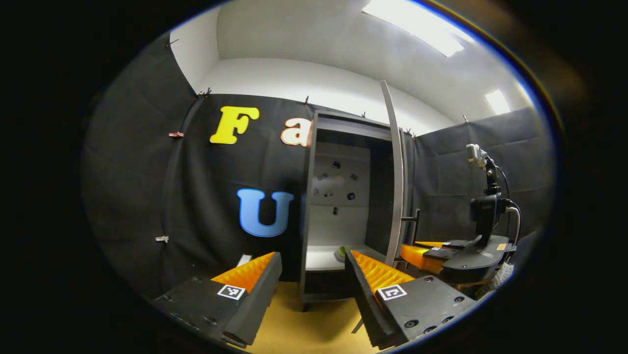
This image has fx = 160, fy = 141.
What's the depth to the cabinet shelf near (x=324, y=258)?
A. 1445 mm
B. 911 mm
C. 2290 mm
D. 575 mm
D

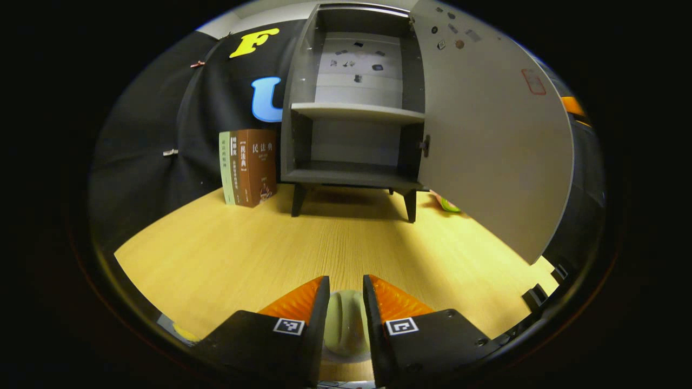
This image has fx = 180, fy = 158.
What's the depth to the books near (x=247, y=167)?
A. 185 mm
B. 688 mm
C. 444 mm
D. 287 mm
C

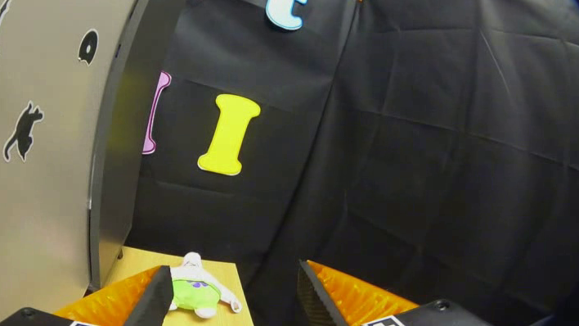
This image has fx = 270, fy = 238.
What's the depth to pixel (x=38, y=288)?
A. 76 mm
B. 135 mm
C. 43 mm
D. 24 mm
B

